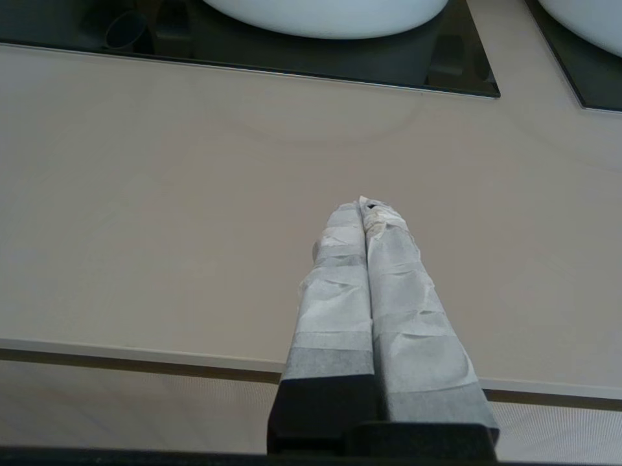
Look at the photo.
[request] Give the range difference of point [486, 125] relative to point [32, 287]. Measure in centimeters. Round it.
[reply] 11 centimetres
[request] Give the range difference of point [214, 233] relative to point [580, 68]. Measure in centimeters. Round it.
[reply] -14 centimetres
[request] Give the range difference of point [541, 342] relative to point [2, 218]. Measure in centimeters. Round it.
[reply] -4 centimetres
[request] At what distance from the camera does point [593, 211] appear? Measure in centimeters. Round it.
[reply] 31 centimetres
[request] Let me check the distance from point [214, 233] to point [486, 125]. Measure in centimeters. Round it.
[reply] 26 centimetres
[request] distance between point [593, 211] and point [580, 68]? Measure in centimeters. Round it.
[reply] 20 centimetres
